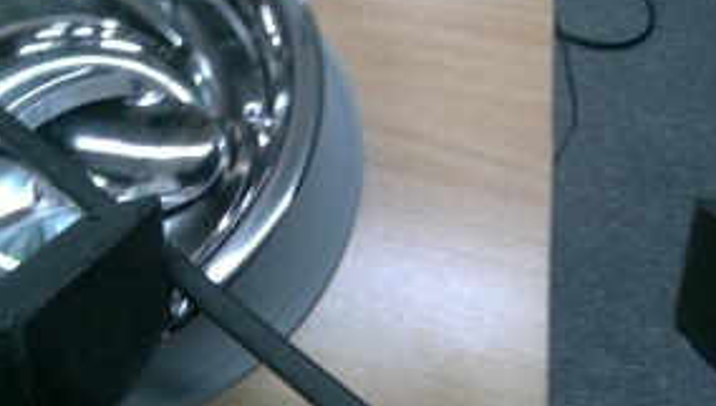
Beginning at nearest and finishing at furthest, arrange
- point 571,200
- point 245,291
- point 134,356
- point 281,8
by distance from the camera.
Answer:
point 134,356, point 281,8, point 245,291, point 571,200

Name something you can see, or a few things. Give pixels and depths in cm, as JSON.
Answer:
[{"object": "bowl", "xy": [76, 99], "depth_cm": 16.1}]

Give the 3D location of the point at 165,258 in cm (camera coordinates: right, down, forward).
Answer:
(-3.1, 0.9, 8.9)

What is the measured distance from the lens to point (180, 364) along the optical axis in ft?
0.47

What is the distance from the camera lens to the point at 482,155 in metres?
0.18

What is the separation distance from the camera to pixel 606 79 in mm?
986

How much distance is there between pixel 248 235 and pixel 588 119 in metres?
0.96

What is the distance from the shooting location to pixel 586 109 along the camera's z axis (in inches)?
37.72

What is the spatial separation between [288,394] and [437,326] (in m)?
0.04

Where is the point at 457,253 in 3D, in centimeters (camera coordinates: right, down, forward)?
(3.0, 1.5, 16.5)

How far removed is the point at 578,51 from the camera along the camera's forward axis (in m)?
1.00

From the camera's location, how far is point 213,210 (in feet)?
0.48

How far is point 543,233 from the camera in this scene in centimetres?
17.0

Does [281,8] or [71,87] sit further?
[71,87]

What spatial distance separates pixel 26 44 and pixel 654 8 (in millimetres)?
1179

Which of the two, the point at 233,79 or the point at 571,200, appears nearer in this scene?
the point at 233,79

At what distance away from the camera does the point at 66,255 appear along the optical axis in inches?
2.73
